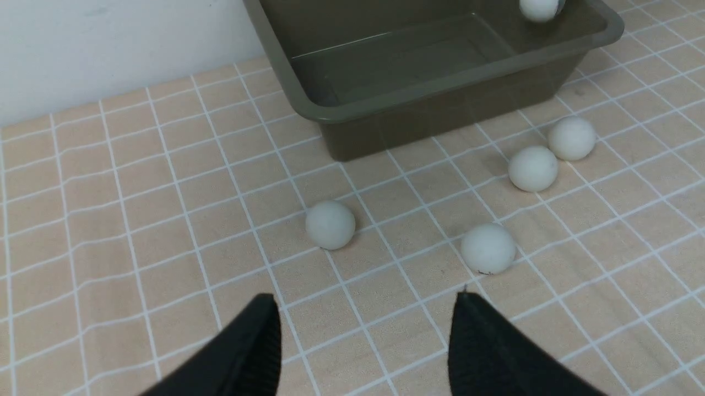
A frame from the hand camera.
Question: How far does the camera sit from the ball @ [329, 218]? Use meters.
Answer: 0.382 meters

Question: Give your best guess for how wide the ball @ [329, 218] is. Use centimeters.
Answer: 3.9 centimeters

